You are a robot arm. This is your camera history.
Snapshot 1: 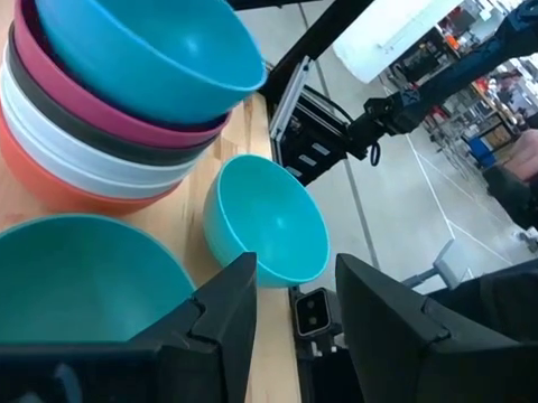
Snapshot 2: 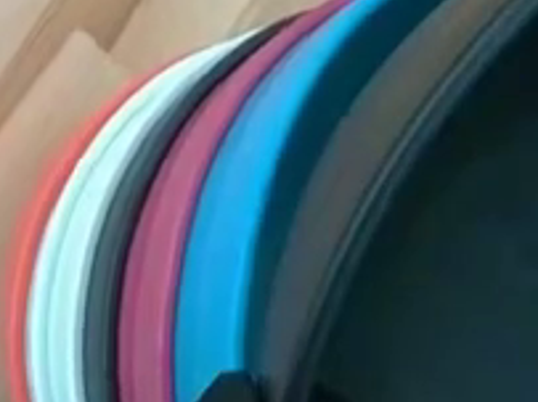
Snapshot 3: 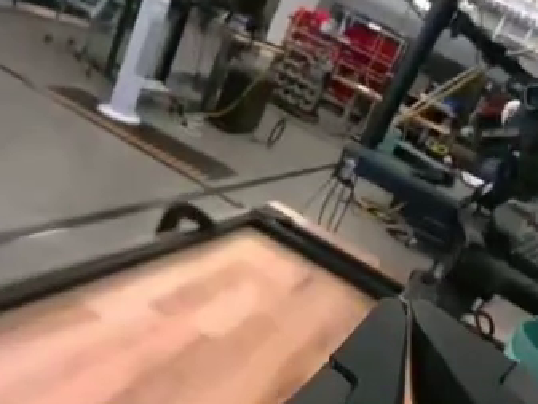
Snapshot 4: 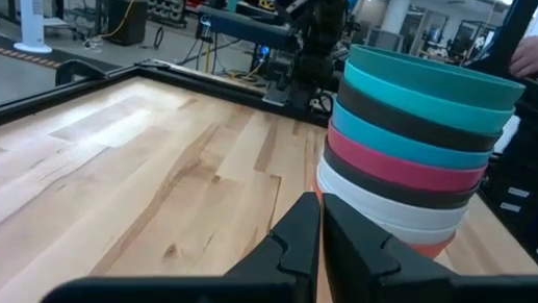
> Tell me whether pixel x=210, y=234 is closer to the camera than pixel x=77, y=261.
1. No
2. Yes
1
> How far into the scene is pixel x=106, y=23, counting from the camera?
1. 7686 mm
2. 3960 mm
2
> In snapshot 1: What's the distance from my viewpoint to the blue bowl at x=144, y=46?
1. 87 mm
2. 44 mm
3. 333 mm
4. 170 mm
4
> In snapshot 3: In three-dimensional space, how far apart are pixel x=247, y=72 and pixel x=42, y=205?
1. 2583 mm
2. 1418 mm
1
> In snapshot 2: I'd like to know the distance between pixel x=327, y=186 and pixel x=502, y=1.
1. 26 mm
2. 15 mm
1
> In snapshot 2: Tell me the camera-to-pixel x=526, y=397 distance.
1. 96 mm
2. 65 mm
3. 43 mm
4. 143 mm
4
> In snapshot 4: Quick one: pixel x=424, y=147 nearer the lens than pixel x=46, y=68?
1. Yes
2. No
1
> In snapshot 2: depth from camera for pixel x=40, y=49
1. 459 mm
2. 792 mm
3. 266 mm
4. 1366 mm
3
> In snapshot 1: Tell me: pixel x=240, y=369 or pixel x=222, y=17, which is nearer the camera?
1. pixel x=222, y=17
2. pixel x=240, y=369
2
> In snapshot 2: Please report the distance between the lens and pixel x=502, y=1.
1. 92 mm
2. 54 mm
1
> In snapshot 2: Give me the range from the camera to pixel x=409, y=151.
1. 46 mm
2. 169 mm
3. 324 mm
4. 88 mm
4
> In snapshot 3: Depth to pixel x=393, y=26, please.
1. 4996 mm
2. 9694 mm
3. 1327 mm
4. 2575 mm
1
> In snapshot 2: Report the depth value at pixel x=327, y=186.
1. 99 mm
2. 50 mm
1
